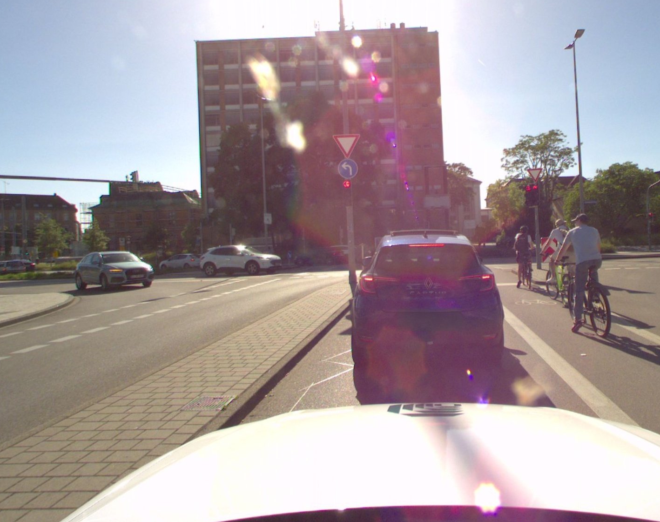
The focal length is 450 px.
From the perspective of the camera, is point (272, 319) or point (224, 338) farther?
point (272, 319)

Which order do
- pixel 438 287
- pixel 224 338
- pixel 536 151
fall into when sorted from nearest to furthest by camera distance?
1. pixel 438 287
2. pixel 224 338
3. pixel 536 151

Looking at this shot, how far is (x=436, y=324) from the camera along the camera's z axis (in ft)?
16.0

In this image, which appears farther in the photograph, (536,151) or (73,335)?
(536,151)

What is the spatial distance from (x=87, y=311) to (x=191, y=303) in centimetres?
276

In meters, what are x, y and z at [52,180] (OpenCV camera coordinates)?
(-13.31, -4.01, 25.28)

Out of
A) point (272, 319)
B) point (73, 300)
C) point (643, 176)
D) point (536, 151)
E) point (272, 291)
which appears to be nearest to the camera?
point (272, 319)

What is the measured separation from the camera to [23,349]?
828cm

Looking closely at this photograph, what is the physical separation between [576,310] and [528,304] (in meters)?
2.63

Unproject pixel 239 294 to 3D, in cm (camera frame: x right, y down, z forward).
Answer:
(-254, 96, 1437)

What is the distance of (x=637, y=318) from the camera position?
23.1 ft

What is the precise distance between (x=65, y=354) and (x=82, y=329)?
256 cm

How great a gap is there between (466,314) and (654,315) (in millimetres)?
4906

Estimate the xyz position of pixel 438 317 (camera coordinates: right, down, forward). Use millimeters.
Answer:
(1221, 621, 4902)

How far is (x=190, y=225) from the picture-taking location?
8208 centimetres

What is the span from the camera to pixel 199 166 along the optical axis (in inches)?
3321

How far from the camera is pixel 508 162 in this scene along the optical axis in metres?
64.7

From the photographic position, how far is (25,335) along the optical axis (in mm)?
9952

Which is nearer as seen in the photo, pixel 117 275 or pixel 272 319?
pixel 272 319

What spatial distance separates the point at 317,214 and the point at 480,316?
48.1m

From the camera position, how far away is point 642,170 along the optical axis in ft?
124

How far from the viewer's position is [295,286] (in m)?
15.7

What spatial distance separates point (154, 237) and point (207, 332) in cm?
5012
